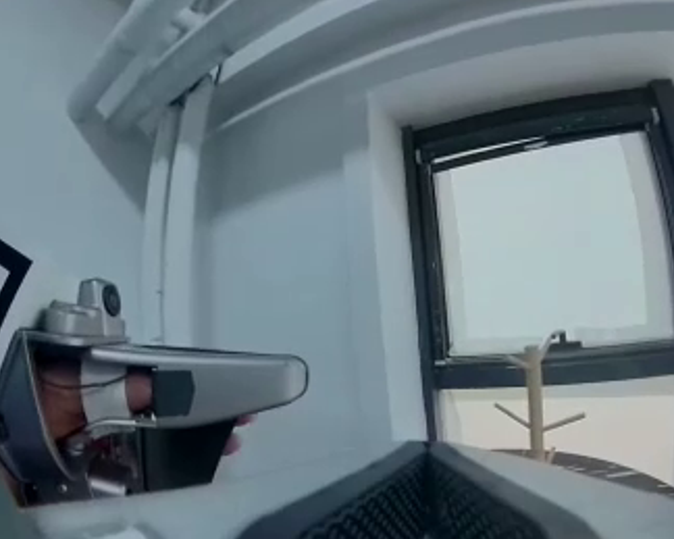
Prompt: Depth reading at the mug tree at [535, 398]? (in cm) Leave out the unit.
Response: 35.2

Prompt: whats closer to the camera pixel [219, 190] or pixel [575, 215]
Response: pixel [575, 215]

Prompt: How far does pixel [298, 309] lie from the point of view of this shot? (in cm) Leave out the unit.
Response: 97.5

Prompt: Pixel [179, 125] further away than pixel [583, 242]?
Response: yes

Prompt: Give me the range from the camera to pixel [460, 281]. (in cm) Leave out the unit.
Response: 104.6

